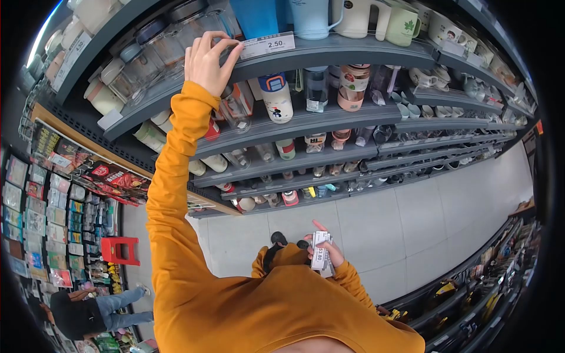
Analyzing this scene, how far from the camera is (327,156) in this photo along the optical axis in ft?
2.614

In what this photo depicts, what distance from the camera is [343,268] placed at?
0.409m

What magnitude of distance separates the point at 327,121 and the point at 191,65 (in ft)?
1.352

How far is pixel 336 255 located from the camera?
16.16 inches

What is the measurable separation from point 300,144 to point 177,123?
0.588 meters

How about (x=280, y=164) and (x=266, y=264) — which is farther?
(x=280, y=164)

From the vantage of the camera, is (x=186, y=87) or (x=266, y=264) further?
(x=266, y=264)

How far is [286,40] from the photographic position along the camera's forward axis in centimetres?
24.6

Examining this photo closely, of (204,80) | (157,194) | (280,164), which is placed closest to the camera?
(204,80)

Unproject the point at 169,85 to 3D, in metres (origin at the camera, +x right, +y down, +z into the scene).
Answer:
(-0.230, -0.212, 0.313)

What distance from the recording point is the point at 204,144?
54.5cm

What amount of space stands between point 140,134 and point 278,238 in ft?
4.265

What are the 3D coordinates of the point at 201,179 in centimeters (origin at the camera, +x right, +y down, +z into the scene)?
(-34.4, -0.3, 82.7)

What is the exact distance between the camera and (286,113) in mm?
480

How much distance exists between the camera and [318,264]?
42.5 cm

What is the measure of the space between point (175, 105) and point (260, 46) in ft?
0.576

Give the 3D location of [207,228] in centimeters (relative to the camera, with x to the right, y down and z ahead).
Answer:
(-62.3, 45.9, 160.5)

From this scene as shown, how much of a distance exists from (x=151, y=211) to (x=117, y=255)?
2.522m

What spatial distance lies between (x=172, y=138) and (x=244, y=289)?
0.998ft

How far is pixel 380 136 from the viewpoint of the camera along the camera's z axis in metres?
0.699

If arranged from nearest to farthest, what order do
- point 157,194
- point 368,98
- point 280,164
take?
point 157,194 < point 368,98 < point 280,164

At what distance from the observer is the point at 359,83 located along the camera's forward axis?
375mm

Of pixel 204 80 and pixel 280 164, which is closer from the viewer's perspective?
pixel 204 80
